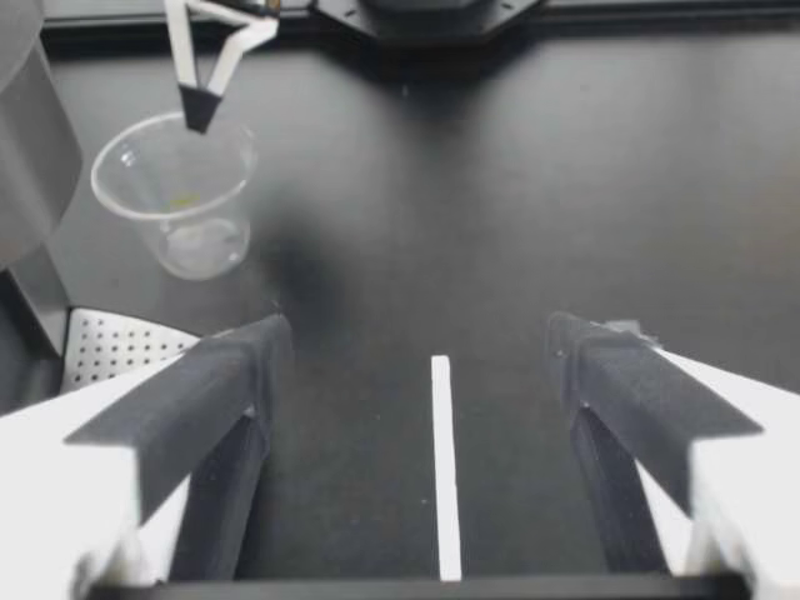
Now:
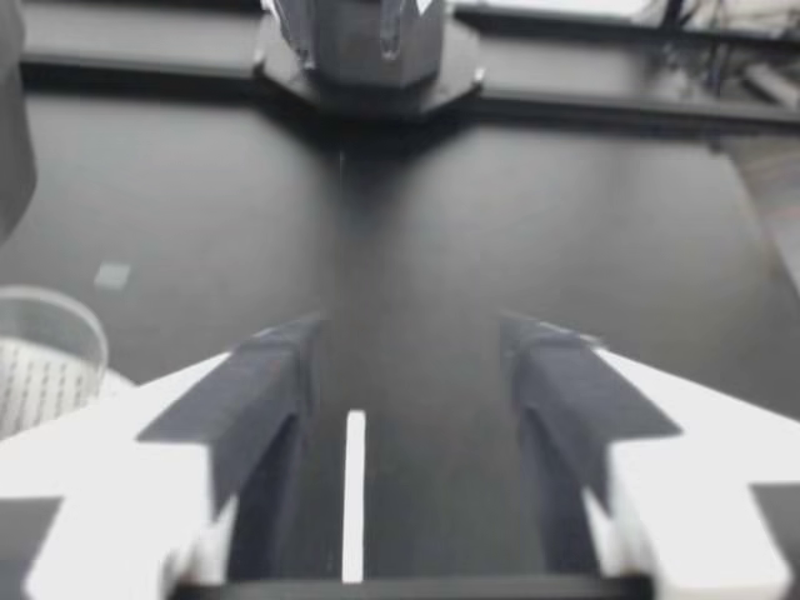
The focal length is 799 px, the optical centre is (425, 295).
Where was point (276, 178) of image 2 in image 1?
[340, 119]
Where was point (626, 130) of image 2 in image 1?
[710, 27]
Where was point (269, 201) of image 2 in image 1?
[334, 145]
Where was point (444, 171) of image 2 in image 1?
[513, 94]
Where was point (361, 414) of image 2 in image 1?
[445, 357]
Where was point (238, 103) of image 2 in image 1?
[295, 44]
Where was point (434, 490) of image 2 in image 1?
[522, 432]
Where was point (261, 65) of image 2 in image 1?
[315, 1]
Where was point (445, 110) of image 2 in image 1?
[510, 26]
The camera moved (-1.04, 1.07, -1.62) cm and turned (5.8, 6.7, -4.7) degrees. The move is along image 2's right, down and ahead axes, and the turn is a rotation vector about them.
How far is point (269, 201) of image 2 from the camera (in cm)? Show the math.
Match in image 1: (334, 145)
Lens distortion: small
Without the rotation = (334, 145) rotated by (-5.8, -6.7, 4.7) degrees = (249, 215)
Parallax in x = 249 - 269 = -20 px
Pixels from centre = 249 - 425 = -176 px
Depth = (focal length * move right - pixels from centre * move ahead) / parallax = (799 * (-1.04) - (-176) * (-1.62)) / (-20) = (-830.96 - 285.12) / (-20) = -1116.08 / (-20) = 55.8 cm
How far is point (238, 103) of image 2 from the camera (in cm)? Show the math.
Match in image 1: (295, 44)
Lens distortion: small
Without the rotation = (295, 44) rotated by (-5.8, -6.7, 4.7) degrees = (220, 112)
Parallax in x = 220 - 238 = -18 px
Pixels from centre = 220 - 425 = -205 px
Depth = (focal length * move right - pixels from centre * move ahead) / parallax = (799 * (-1.04) - (-205) * (-1.62)) / (-18) = (-830.96 - 332.1) / (-18) = -1163.06 / (-18) = 64.6 cm
